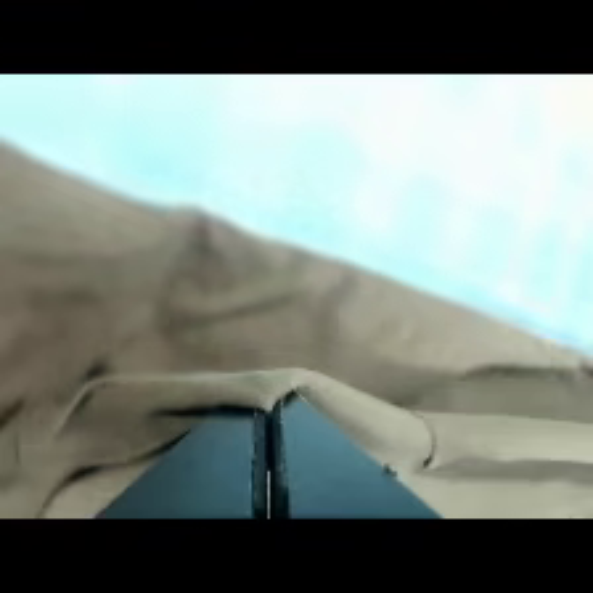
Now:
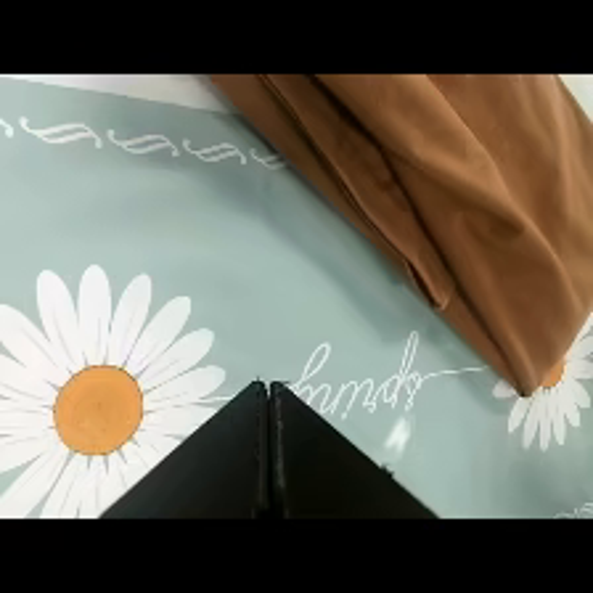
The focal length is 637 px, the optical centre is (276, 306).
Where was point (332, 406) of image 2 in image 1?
out of view
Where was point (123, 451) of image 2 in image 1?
out of view
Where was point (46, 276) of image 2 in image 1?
out of view
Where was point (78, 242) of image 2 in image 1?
out of view
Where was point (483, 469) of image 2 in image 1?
out of view
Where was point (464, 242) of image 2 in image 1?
out of view
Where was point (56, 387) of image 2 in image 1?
out of view
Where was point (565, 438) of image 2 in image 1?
out of view
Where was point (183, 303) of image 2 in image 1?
out of view
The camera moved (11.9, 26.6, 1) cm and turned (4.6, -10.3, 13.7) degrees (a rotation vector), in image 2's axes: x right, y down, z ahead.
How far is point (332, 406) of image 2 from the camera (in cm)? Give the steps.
Match in image 1: out of view, so can't triangulate
Estimated depth ≈ 33.3 cm
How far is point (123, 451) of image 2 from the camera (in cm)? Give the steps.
Match in image 1: out of view, so can't triangulate
Estimated depth ≈ 27.0 cm
